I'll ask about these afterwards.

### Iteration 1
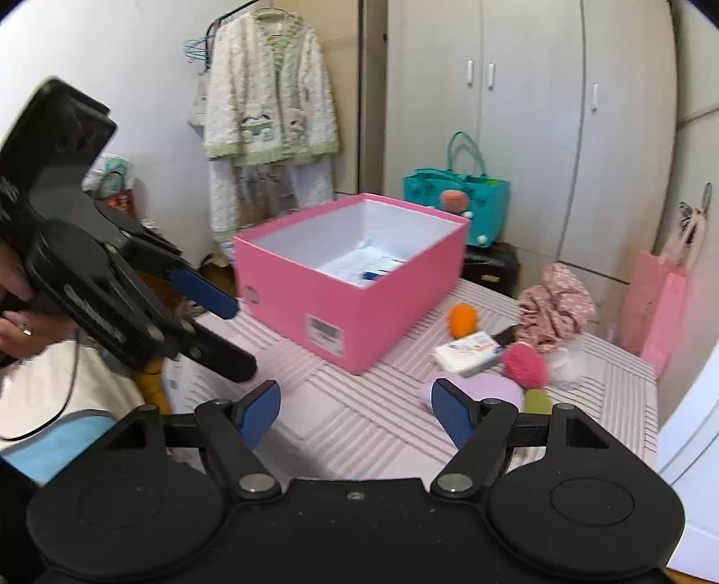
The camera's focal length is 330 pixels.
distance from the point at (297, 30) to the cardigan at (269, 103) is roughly thirty-seven centimetres
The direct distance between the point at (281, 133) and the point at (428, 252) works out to one hundred three centimetres.
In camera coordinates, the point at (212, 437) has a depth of seven centimetres.

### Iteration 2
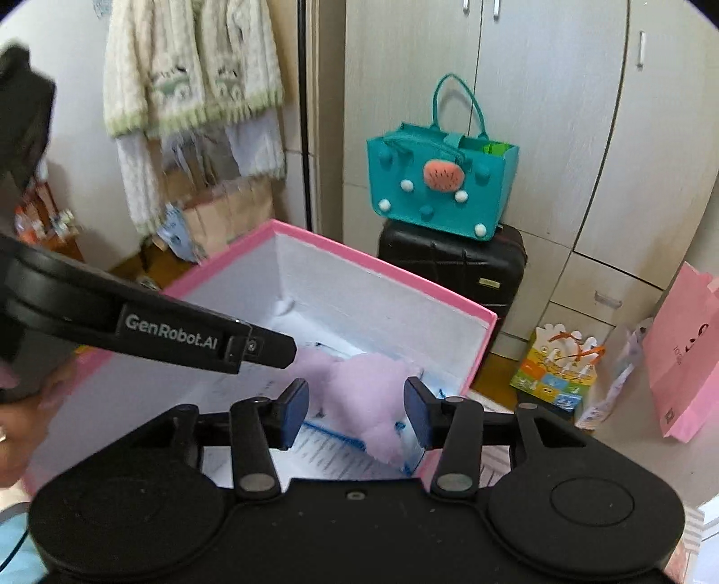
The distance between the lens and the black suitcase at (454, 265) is seventy-two centimetres.
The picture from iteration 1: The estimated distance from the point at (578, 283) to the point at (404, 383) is twenty-three centimetres.
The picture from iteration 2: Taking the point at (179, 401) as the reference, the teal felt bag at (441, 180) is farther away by thirty-five centimetres.
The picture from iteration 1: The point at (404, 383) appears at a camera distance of thirty-five centimetres.
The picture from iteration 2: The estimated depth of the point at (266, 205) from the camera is one hundred fourteen centimetres.
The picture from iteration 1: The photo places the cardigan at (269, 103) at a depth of one hundred four centimetres.
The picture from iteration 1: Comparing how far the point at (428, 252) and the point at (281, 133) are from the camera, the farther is the point at (281, 133).
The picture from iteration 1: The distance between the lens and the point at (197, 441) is eight centimetres.
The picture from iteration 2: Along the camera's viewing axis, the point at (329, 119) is ninety-six centimetres out.
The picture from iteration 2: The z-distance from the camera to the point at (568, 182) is sixty-six centimetres.
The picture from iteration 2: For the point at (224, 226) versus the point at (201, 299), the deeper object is the point at (224, 226).
